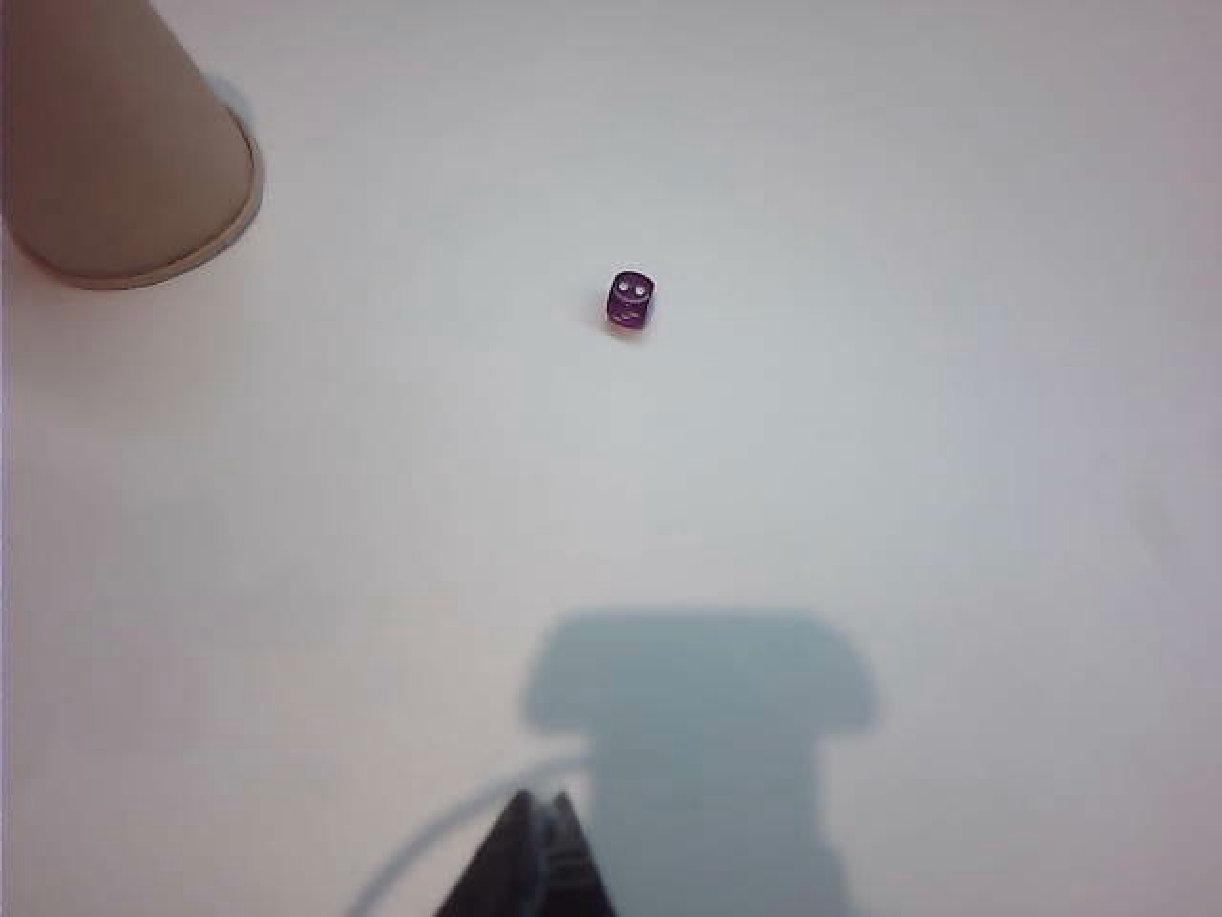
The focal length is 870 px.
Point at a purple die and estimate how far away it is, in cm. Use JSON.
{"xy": [631, 297], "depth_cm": 25.0}
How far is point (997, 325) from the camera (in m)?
0.263
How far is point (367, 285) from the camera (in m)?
0.262
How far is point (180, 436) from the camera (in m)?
0.244
